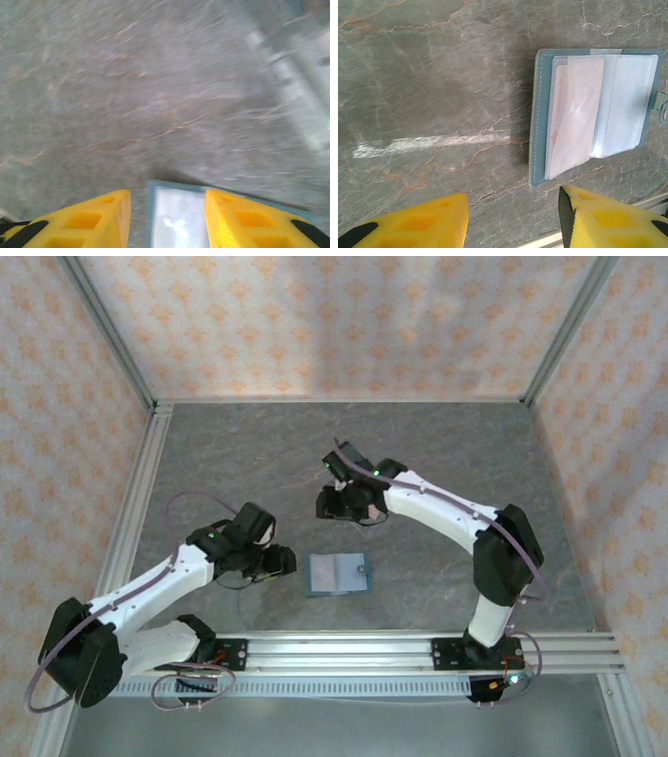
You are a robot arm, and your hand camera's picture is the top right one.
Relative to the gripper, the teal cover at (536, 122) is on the right.
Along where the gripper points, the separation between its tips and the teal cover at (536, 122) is 2.5 in.
